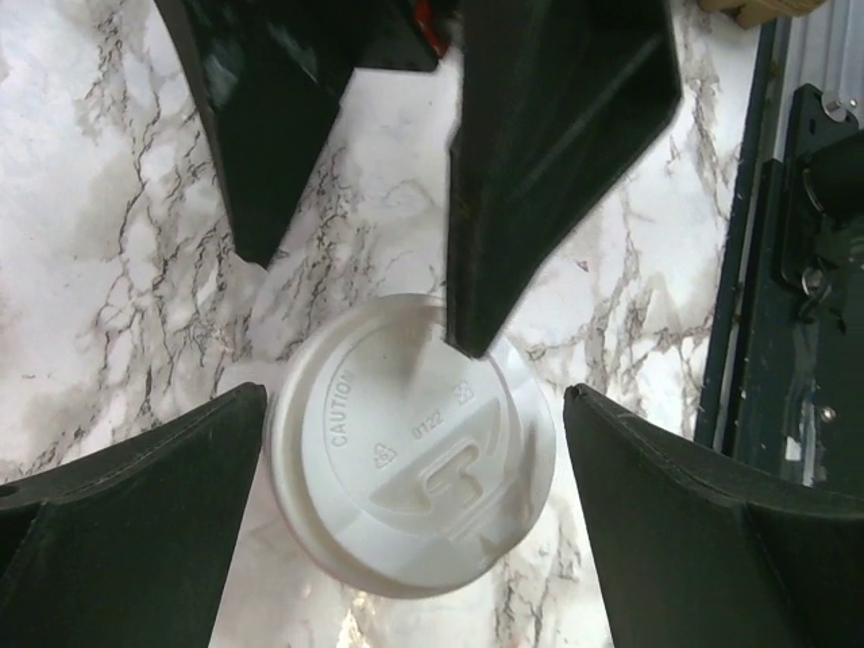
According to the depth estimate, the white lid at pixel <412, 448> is 15 centimetres from the camera.
